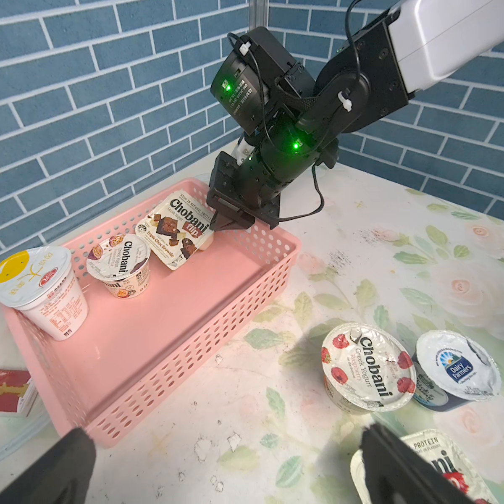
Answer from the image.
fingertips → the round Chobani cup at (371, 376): 26.6 centimeters
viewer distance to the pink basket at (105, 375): 36.3 centimeters
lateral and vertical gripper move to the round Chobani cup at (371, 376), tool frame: right: 15.6 centimeters, down: 14.5 centimeters
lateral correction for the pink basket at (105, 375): left
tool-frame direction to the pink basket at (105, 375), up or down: down
